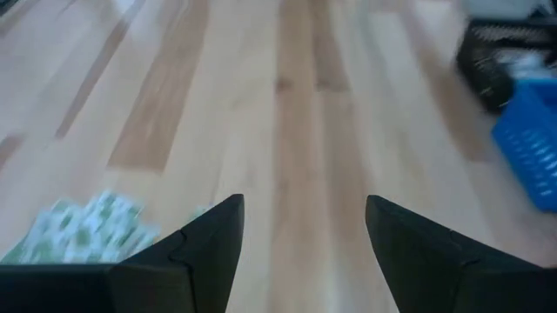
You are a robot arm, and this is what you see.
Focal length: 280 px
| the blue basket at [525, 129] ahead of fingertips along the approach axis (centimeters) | 14 |
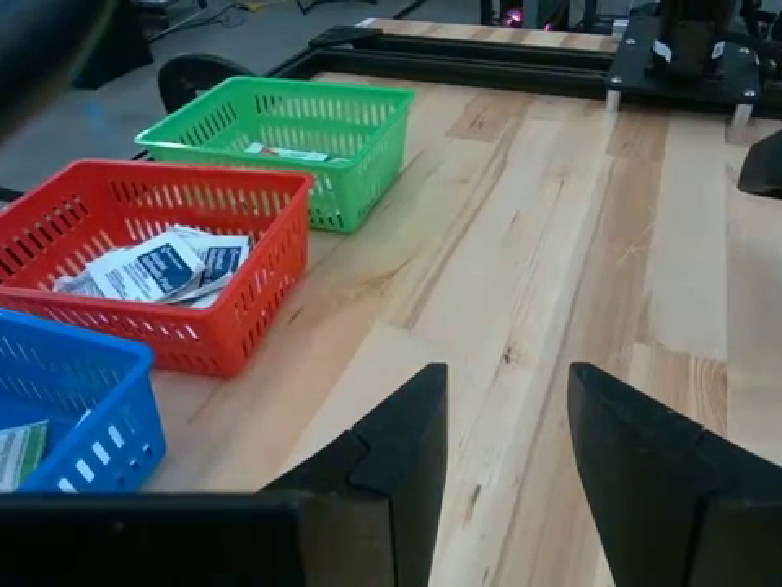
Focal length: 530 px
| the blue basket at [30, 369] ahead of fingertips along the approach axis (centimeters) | 11 |
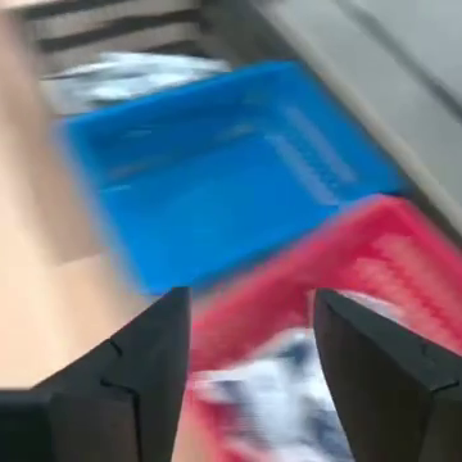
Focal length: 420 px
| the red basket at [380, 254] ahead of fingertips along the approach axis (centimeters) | 13 |
